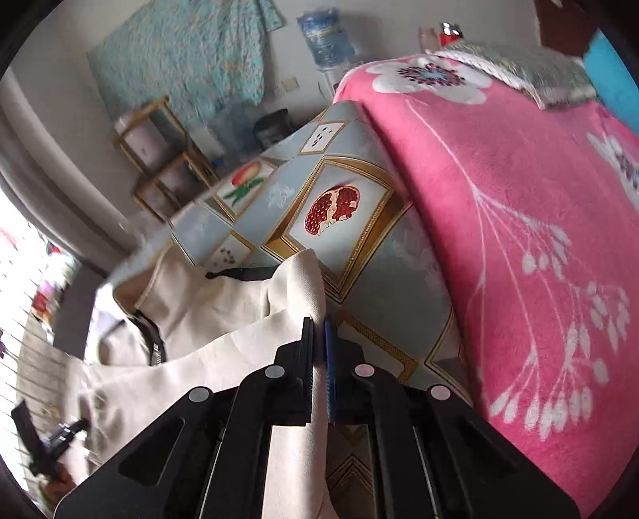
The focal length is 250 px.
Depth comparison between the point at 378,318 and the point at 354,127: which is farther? The point at 354,127.
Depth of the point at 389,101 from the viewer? 11.3 in.
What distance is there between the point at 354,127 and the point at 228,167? 60.9 in.
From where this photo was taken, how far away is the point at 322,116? 14.1 in.
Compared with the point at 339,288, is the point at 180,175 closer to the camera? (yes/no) No.
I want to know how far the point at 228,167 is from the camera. 62.4 in.
